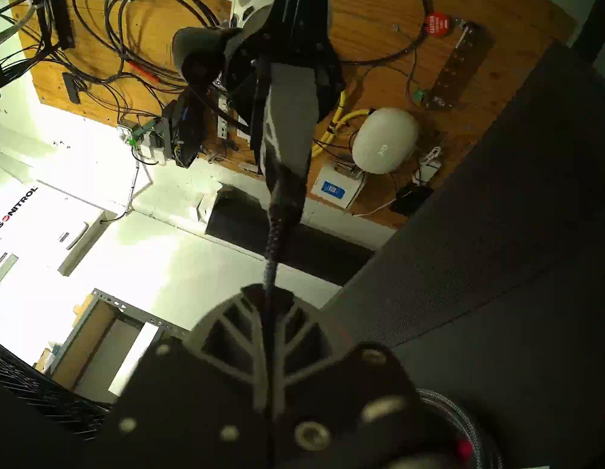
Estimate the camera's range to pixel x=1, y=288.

roughly 1.321m

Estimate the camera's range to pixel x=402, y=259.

roughly 0.340m

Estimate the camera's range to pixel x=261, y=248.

roughly 1.726m

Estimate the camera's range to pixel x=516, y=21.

roughly 0.737m

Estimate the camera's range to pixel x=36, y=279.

roughly 1.423m

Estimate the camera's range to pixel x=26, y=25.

roughly 0.974m

